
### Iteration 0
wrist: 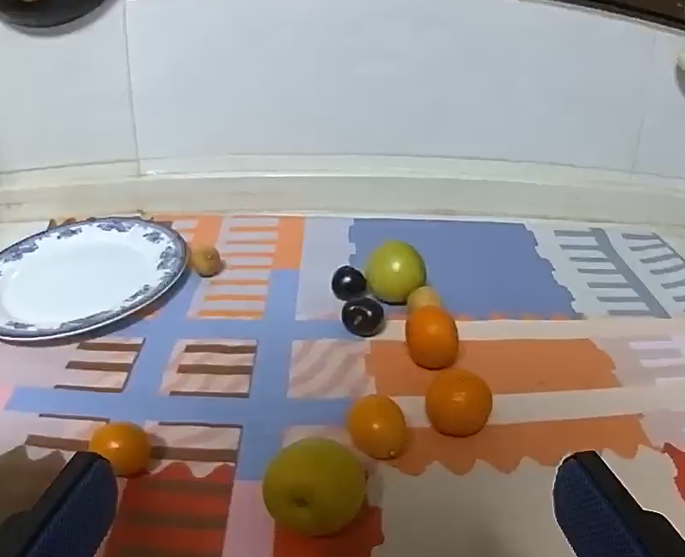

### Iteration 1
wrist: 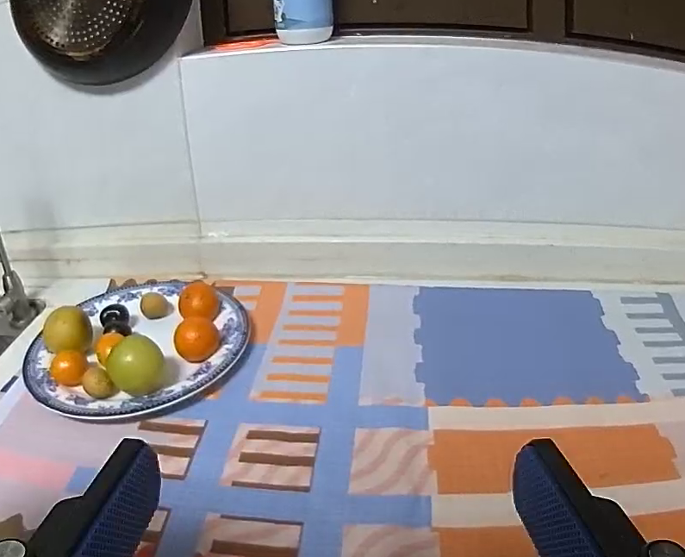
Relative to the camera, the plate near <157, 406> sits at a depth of 14.9 in.
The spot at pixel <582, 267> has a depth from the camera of 21.6 in.
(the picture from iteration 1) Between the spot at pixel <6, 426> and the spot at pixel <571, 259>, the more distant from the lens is the spot at pixel <571, 259>.
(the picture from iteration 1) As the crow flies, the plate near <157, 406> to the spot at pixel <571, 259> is 17.5 in.
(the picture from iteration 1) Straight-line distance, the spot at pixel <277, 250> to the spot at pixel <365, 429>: 10.4 in.
